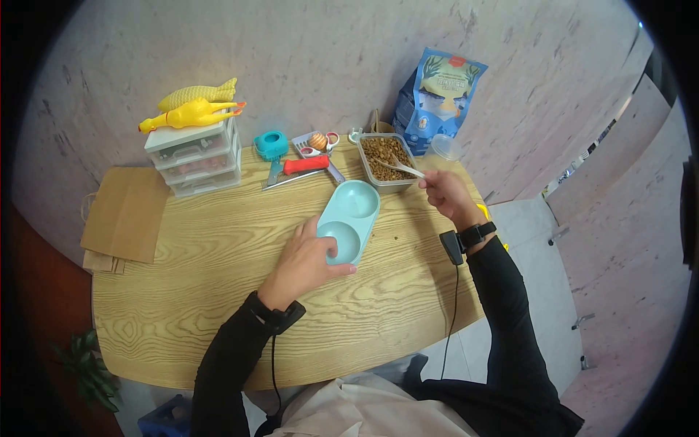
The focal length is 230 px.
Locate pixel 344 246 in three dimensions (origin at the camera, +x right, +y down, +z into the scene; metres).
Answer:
(-0.021, 0.068, 0.451)

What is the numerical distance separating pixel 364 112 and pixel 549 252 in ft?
7.15

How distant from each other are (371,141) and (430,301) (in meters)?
0.41

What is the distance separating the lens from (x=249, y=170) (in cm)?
53.0

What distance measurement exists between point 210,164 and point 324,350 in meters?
0.46

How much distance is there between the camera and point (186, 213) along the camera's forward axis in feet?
1.42

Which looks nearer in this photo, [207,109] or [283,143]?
[207,109]

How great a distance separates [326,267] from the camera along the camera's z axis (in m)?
0.36

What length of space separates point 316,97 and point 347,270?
423 millimetres

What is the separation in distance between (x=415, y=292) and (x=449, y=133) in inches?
18.01

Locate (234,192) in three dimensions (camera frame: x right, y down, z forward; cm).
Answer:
(-29.6, -5.1, 49.4)

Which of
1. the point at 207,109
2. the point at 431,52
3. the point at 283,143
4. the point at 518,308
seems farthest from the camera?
the point at 283,143

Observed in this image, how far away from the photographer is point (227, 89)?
37.3cm

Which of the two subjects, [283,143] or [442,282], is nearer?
[442,282]

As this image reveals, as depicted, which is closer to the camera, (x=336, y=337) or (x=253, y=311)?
(x=253, y=311)

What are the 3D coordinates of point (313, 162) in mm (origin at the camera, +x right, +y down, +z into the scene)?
(-100, -119, 518)

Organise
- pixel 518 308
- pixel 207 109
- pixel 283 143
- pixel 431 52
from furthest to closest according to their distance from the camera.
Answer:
pixel 283 143 > pixel 431 52 > pixel 207 109 > pixel 518 308

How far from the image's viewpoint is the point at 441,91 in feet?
1.55

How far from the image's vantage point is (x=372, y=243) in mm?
483

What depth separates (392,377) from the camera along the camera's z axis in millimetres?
440

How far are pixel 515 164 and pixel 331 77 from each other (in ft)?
4.19

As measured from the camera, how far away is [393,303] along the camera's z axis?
16.82 inches

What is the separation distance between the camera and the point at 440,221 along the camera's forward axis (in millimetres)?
541
